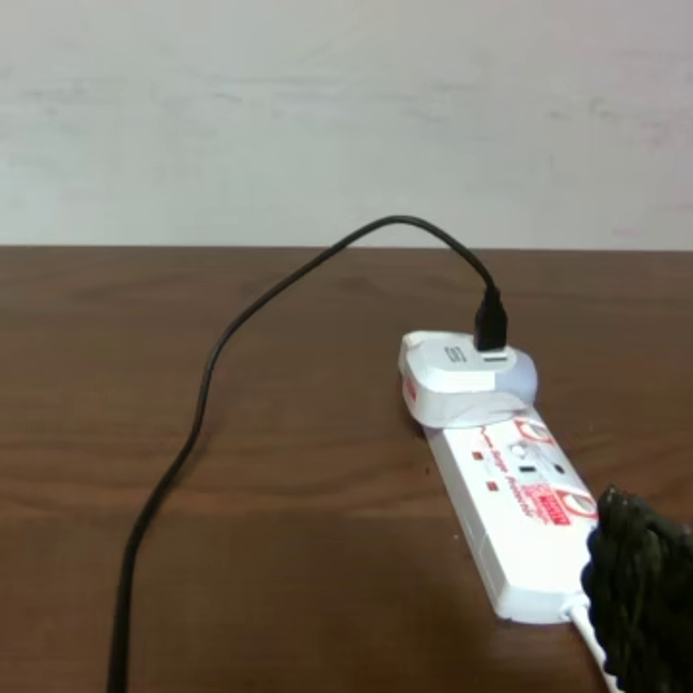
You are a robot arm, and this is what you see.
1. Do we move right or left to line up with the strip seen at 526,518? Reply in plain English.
Relative to the end effector, the strip seen at 526,518 falls on the right.
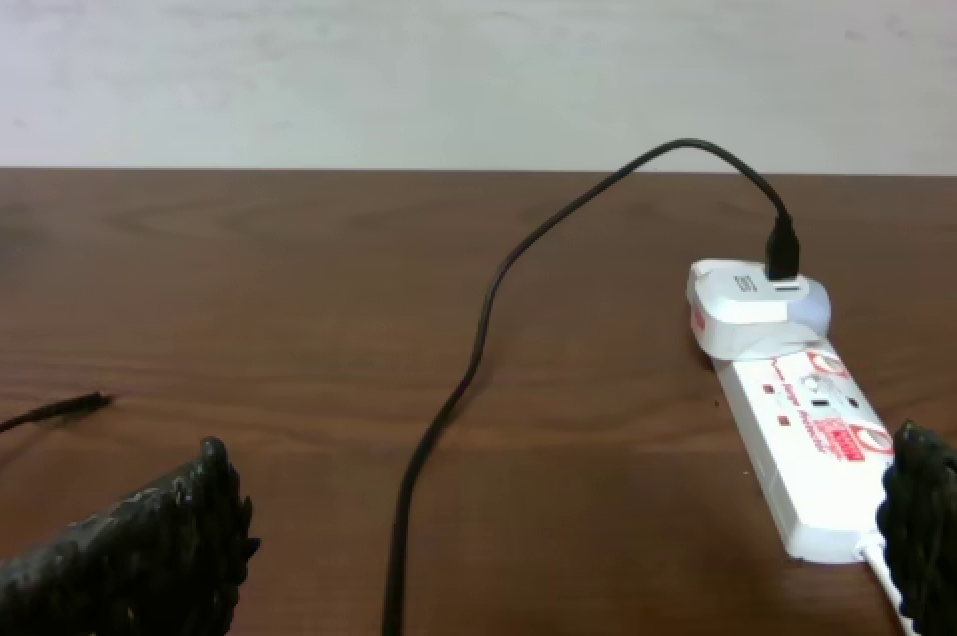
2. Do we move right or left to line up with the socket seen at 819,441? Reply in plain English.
Relative to the end effector, the socket seen at 819,441 falls on the right.
